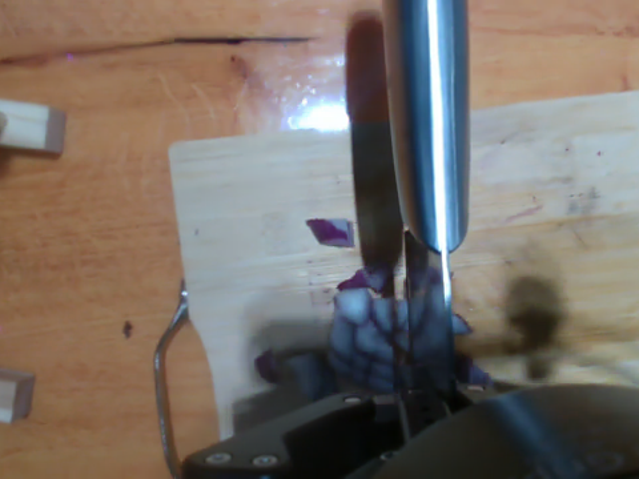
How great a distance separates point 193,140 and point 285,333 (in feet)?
0.32

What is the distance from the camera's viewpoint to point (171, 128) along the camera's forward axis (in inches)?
11.27

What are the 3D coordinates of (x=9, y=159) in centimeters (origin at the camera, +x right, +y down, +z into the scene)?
(-14.6, -3.8, 28.5)

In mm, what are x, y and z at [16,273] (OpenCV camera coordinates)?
(-144, 16, 287)

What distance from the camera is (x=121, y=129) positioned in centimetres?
28.6

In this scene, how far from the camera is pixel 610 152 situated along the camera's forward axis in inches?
10.75

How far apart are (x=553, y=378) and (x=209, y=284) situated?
0.16 meters

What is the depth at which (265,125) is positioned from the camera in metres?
0.29

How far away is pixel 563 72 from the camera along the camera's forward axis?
0.947ft

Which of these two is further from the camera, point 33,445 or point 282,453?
point 33,445

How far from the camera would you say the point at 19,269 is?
287 mm

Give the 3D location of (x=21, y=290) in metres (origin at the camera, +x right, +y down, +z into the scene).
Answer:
(-0.141, 0.024, 0.287)

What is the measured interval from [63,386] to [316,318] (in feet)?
0.42

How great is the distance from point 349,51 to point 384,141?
0.05m

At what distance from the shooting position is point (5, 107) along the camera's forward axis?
0.27 meters

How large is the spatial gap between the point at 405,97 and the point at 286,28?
14.0 centimetres

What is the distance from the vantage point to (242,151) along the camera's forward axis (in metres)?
0.27

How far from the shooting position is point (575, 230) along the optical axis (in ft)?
0.90

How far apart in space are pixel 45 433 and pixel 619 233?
28.4 cm

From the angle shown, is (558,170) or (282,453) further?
(558,170)
